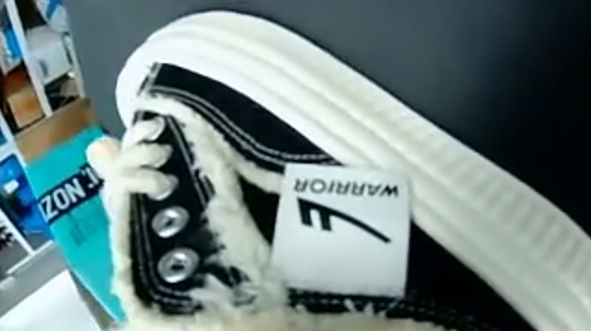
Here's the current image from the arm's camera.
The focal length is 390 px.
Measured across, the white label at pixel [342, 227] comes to 3.6 centimeters.
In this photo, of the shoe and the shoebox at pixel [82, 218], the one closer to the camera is the shoe.
